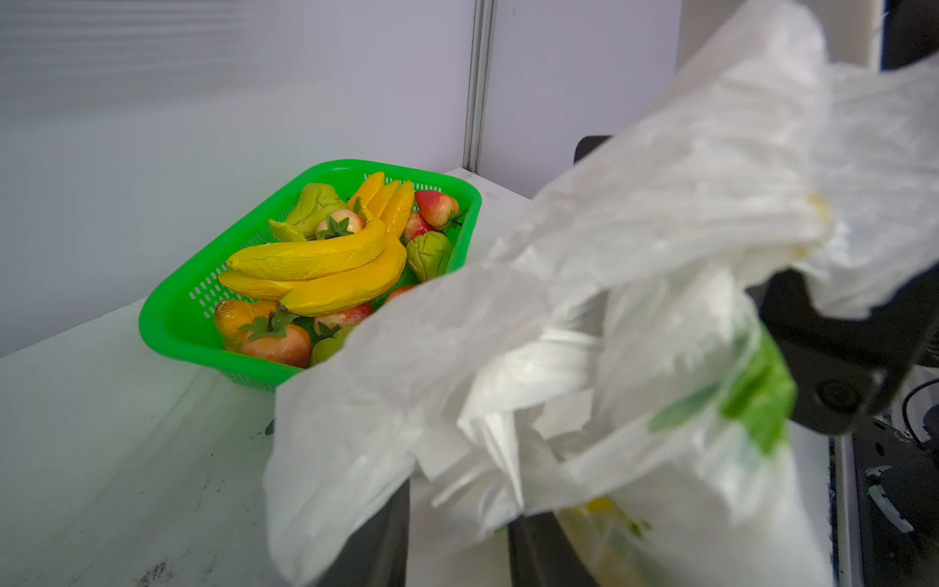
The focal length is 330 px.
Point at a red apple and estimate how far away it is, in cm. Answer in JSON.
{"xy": [438, 206], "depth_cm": 48.3}
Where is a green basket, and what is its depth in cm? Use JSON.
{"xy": [177, 327], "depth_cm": 29.3}
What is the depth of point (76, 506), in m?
0.262
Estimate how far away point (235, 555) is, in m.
0.249
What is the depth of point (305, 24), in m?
0.445
